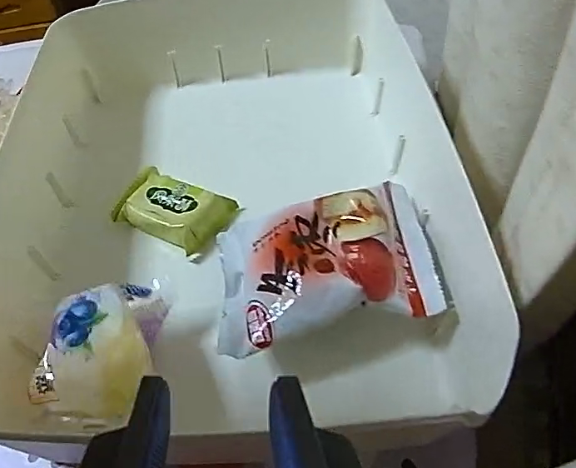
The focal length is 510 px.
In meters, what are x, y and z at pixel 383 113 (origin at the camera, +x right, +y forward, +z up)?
(0.071, 0.360, 0.087)

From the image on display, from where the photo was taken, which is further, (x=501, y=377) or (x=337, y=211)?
(x=337, y=211)

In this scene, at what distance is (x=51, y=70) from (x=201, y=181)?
138mm

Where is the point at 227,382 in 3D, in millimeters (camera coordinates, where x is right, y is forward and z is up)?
(-32, 266, -80)

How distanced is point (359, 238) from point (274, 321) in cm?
5.9

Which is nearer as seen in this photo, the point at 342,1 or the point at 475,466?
the point at 475,466

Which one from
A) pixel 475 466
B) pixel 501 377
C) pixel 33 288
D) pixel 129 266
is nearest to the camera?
pixel 501 377

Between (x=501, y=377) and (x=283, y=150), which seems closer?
(x=501, y=377)

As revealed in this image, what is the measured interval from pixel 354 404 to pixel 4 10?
1571 mm

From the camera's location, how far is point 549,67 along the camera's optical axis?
210 millimetres

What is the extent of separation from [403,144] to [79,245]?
8.72 inches

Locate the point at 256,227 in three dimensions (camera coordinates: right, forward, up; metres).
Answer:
(-0.017, 0.278, 0.003)

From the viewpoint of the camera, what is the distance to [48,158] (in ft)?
1.01

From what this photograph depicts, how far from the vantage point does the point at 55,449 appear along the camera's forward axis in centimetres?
18.0

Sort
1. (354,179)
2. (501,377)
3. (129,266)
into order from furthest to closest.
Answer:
(354,179), (129,266), (501,377)

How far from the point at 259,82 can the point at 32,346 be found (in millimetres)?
272

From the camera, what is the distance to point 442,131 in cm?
24.7

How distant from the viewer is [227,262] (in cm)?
28.3

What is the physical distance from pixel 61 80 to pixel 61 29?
0.04 m

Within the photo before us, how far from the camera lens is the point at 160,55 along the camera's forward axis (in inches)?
15.16

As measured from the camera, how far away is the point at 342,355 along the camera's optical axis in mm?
273

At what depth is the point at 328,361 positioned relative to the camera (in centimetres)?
27.1

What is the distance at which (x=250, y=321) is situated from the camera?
0.811 feet
